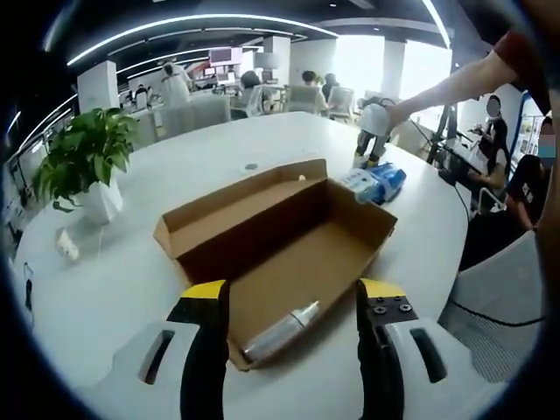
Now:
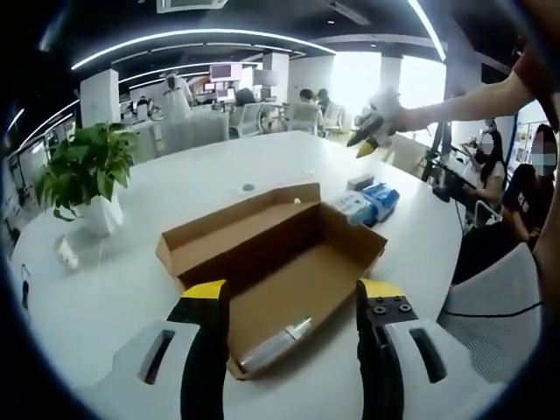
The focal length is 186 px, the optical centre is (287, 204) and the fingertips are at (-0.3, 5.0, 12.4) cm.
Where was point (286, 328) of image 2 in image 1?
[293, 313]
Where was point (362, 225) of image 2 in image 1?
[371, 202]
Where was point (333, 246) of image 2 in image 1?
[341, 224]
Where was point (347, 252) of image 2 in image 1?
[356, 231]
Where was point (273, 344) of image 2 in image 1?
[278, 330]
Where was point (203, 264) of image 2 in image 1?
[203, 244]
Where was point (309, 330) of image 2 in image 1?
[316, 315]
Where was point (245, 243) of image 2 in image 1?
[248, 221]
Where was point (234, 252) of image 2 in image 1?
[236, 231]
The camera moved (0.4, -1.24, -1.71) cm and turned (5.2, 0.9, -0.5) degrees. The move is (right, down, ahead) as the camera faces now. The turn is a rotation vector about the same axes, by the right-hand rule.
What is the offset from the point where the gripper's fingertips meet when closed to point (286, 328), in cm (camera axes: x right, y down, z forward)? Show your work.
Match in image 1: (293, 313)
Lens distortion: too large to triangulate
Depth by eye ≈ 21.0 cm
Right of the camera ≈ -0.1 cm
Down from the camera ≈ 16.9 cm
Offset = (right, down, depth) − fingertips = (-0.1, 16.9, 21.0) − (-0.3, 5.0, 12.4) = (0.2, 11.9, 8.6) cm
Between the fingers? no
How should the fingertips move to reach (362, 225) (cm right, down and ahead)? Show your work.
Match in image 1: (371, 202)
Lens distortion: small
With the camera's turn undone = (371, 202) rotated by (-5.2, -0.9, 0.5) degrees = (368, 220)
Shift in x = 368 − 362 = 6 px, too small to triangulate
Depth by eye ≈ 30.3 cm
Right of the camera ≈ 13.0 cm
Down from the camera ≈ 3.7 cm
Offset = (right, down, depth) − fingertips = (13.0, 3.7, 30.3) − (-0.3, 5.0, 12.4) = (13.3, -1.3, 17.9) cm
Between the fingers? no
